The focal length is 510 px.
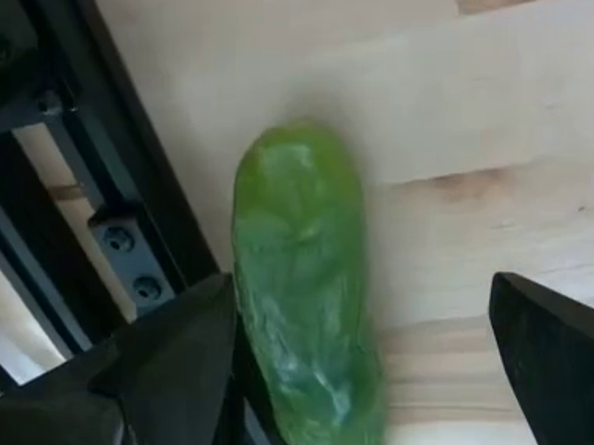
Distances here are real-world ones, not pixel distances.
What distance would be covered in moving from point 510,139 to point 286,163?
65mm

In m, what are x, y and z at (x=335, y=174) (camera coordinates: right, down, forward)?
(0.011, -0.013, 0.138)

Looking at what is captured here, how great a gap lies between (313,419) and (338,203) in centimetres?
7.3

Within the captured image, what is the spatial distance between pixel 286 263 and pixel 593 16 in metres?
0.100

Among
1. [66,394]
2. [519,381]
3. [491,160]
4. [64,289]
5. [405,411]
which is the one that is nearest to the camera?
[66,394]

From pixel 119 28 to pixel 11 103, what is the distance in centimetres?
3.7

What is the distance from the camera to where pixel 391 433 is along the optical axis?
0.236m

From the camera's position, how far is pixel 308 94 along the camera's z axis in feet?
0.485

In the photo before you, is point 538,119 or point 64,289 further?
point 64,289

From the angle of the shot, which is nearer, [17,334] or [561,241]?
[561,241]

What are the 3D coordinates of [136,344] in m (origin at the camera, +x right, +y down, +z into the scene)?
(-0.023, 0.017, 0.074)

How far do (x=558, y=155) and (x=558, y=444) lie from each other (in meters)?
0.089

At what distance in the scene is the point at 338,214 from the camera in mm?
140

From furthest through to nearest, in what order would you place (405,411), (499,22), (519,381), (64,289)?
(405,411) → (64,289) → (499,22) → (519,381)

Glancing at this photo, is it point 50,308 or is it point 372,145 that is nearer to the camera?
point 372,145

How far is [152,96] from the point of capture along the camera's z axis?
0.524 feet

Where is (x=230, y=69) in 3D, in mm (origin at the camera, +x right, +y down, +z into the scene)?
(-19, -45, 149)

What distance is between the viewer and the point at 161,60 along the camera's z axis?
15.2 centimetres

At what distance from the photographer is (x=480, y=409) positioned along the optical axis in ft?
0.699

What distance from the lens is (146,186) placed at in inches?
6.01

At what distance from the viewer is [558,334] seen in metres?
0.079

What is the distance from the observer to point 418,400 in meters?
0.218

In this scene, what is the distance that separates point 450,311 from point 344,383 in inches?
2.05
